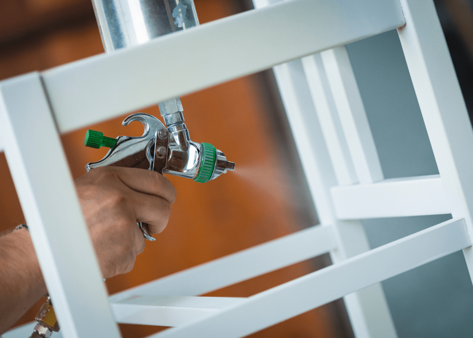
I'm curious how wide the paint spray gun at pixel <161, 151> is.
Somewhere near 15.4 cm.
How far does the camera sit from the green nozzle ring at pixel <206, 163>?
The camera is 58.6 cm from the green nozzle ring at pixel <206, 163>.
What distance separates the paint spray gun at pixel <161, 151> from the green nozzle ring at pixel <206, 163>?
Just about 4.9 cm.
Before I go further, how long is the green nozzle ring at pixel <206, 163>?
I'd put the green nozzle ring at pixel <206, 163> at 4.0 cm.
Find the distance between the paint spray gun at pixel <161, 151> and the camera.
Roughly 59.0 cm from the viewpoint.
